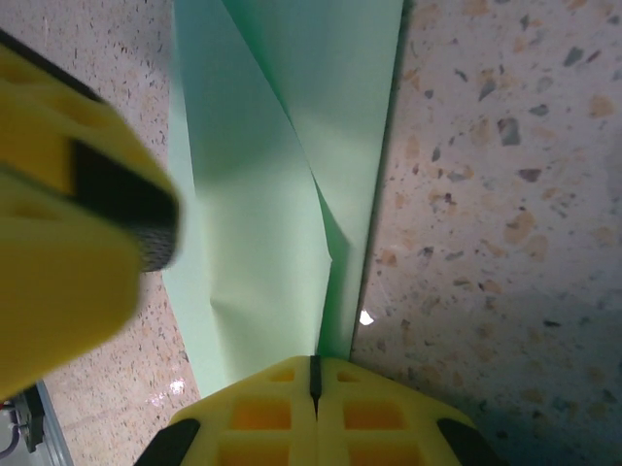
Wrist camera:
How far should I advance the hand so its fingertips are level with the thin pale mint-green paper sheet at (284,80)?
About 3.2 cm.

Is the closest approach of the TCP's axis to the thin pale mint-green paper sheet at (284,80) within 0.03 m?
no

